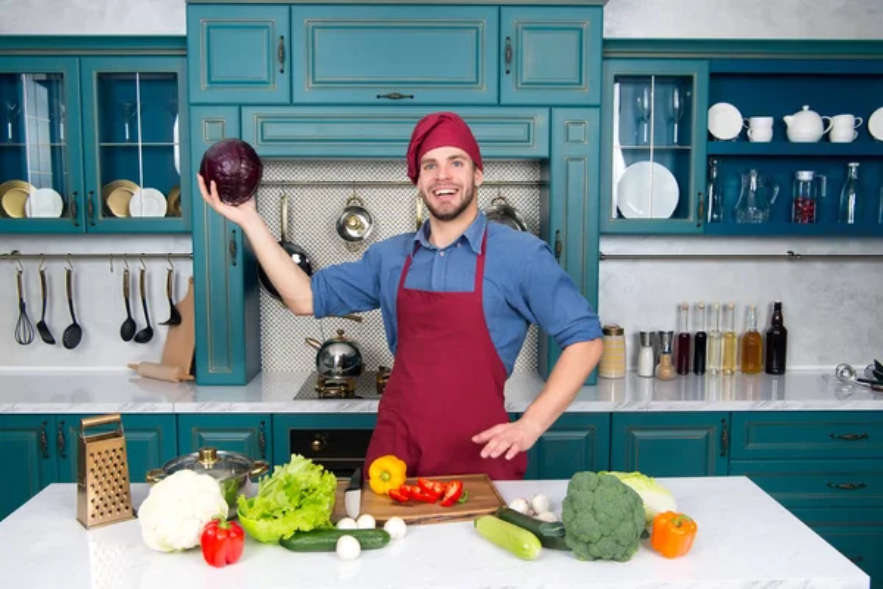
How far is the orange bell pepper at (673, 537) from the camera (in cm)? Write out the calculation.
Edges: (650, 533), (696, 533)
True size: about 9.1 cm
Size in the image = 696 - 650 = 46 px
Focal length: about 830 px
Distance from the camera = focal length * true size / size in the image = 830 * 9.1 / 46 = 164.2 cm
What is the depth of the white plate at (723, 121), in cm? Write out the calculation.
Edges: (725, 102), (725, 140)
True size: about 17.3 cm
Size in the image = 140 - 102 = 38 px
Distance from the camera = focal length * true size / size in the image = 830 * 17.3 / 38 = 377.9 cm
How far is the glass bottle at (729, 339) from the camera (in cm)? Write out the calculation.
Edges: (729, 303), (729, 374)
True size: about 33.1 cm
Size in the image = 374 - 303 = 71 px
Distance from the camera = focal length * true size / size in the image = 830 * 33.1 / 71 = 386.9 cm
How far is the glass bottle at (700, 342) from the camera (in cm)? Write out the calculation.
Edges: (701, 302), (699, 374)
True size: about 33.7 cm
Size in the image = sqrt((701 - 699)^2 + (374 - 302)^2) = 72 px
Distance from the camera = focal length * true size / size in the image = 830 * 33.7 / 72 = 388.5 cm
